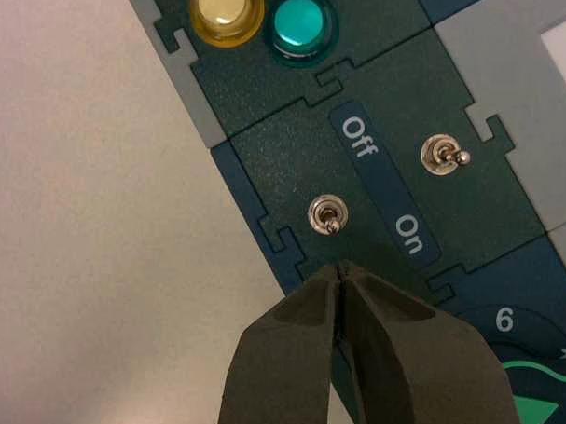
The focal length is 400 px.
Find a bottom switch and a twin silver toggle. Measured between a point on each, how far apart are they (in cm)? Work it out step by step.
Bottom switch: at (329, 214), depth ≈ 16.7 cm
Twin silver toggle: at (440, 155), depth ≈ 16.3 cm
Offset in the image plane ≈ 5.2 cm
Depth offset = 16.7 − 16.3 = 0.4 cm
Total distance = √(offset in the image plane² + depth offset²) = √(5.2² + 0.4²) = 5.2 cm
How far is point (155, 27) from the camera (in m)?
0.175
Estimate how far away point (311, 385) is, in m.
0.070
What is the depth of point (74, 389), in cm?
17.7
